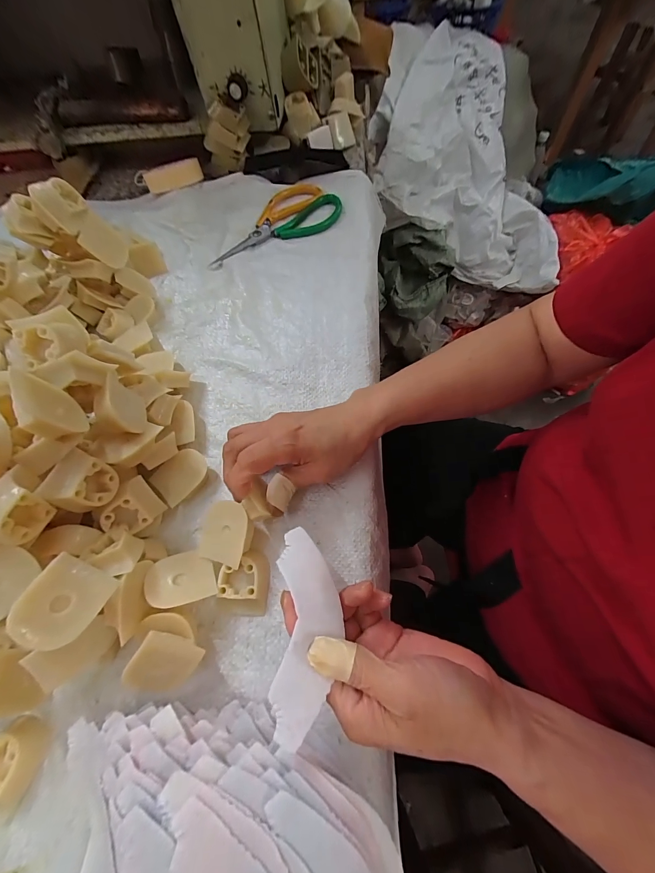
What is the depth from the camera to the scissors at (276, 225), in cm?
44.8
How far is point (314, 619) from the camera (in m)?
0.20
